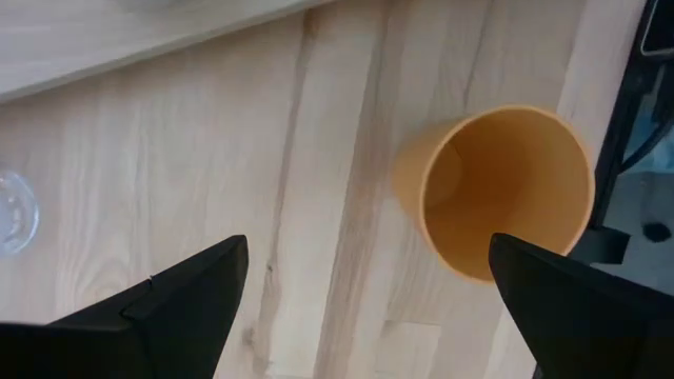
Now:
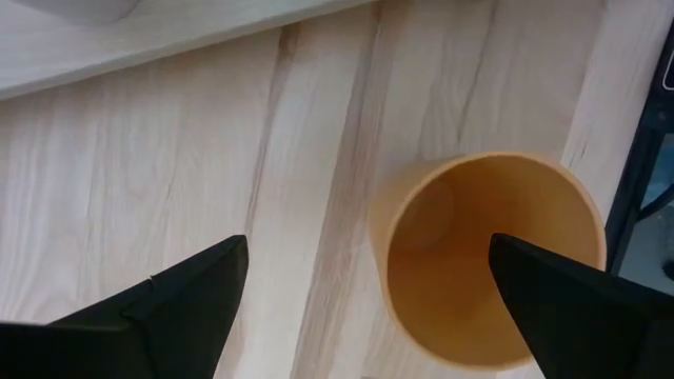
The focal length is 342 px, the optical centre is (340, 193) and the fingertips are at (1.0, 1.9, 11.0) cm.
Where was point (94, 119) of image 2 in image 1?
[137, 101]
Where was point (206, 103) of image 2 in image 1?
[239, 84]
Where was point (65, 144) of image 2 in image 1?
[112, 126]
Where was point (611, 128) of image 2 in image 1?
[597, 91]
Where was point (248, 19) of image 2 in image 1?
[276, 5]
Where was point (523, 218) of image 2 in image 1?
[527, 164]
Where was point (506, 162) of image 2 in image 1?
[512, 115]
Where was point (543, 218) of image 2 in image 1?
[545, 161]
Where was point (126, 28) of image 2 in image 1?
[174, 15]
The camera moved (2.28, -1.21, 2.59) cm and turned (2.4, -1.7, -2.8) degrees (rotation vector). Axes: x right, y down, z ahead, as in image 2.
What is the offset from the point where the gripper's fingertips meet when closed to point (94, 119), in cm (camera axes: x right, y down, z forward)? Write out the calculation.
In image 1: (137, 101)
Lens distortion: small
With the camera's turn undone = (137, 101) rotated by (-2.4, 1.7, 2.8) degrees = (157, 108)
Shift in x = 157 − 94 = 63 px
Pixels from centre = 157 − 340 = -183 px
Depth = (focal length × move right − pixels from centre × move ahead) / shift = (342 × 2.28 − (-183) × 2.59) / 63 = (779.76 − (-473.97)) / 63 = 1253.73 / 63 = 19.9 cm
Right of the camera ≈ -14.5 cm
Down from the camera ≈ -4.3 cm
From the fingertips = (right, down, depth) − fingertips = (-14.5, -4.3, 19.9) − (1.0, 1.9, 11.0) = (-15.5, -6.2, 8.9) cm
Between the fingers? no
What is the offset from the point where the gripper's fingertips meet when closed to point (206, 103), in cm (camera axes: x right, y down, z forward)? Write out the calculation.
In image 1: (239, 84)
Lens distortion: small
With the camera's turn undone = (239, 84) rotated by (-2.4, 1.7, 2.8) degrees = (256, 96)
Shift in x = 256 − 206 = 50 px
Pixels from centre = 256 − 340 = -84 px
Depth = (focal length × move right − pixels from centre × move ahead) / shift = (342 × 2.28 − (-84) × 2.59) / 50 = (779.76 − (-217.56)) / 50 = 997.32 / 50 = 19.9 cm
Right of the camera = (x − centre x) × depth / focal length = (206 − 340) × 19.9 / 342 = -7.8 cm
Down from the camera = (y − centre y) × depth / focal length = (103 − 193) × 19.9 / 342 = -5.2 cm
From the fingertips = (right, down, depth) − fingertips = (-7.8, -5.2, 19.9) − (1.0, 1.9, 11.0) = (-8.8, -7.1, 8.9) cm
Between the fingers? no
